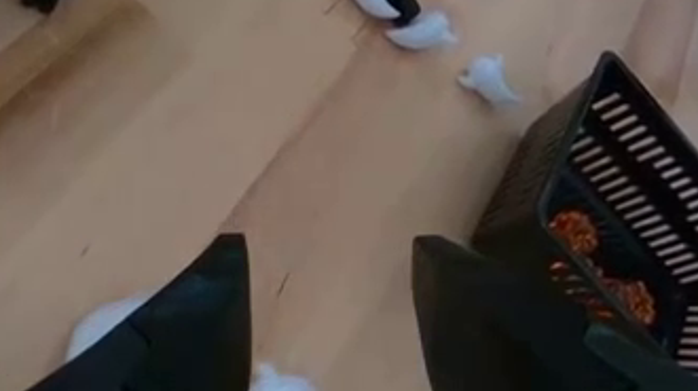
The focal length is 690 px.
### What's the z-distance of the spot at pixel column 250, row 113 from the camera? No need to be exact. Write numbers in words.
Twenty-six centimetres

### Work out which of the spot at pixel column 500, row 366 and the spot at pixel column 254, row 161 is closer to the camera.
The spot at pixel column 500, row 366

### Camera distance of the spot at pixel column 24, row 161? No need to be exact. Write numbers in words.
Twenty centimetres

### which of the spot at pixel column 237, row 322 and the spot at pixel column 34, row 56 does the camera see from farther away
The spot at pixel column 34, row 56

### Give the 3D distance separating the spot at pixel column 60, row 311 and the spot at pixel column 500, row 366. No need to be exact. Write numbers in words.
Sixteen centimetres

